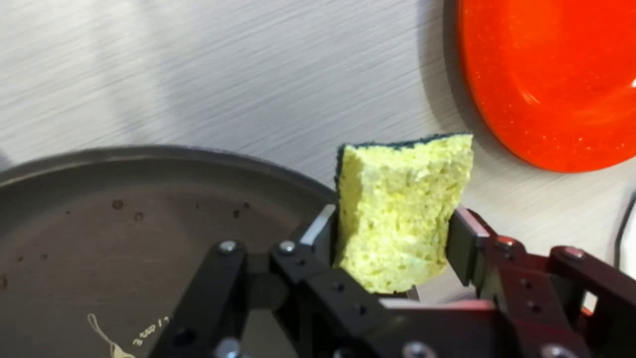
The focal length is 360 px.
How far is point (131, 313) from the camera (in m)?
0.233
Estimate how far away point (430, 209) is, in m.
0.143
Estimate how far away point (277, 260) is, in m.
0.113
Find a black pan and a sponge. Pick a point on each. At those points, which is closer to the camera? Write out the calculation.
Black pan: pixel (118, 214), depth ≈ 21.0 cm
Sponge: pixel (400, 179), depth ≈ 13.4 cm
Compare the depths: 13.4 < 21.0
Answer: sponge
